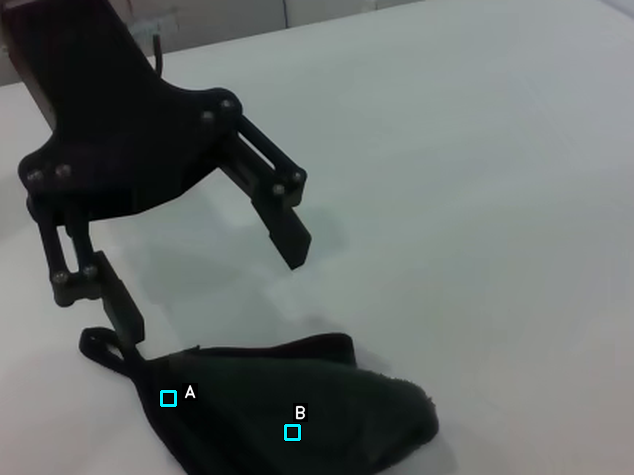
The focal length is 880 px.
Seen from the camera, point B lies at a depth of 0.36 meters.
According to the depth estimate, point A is 0.40 meters from the camera.
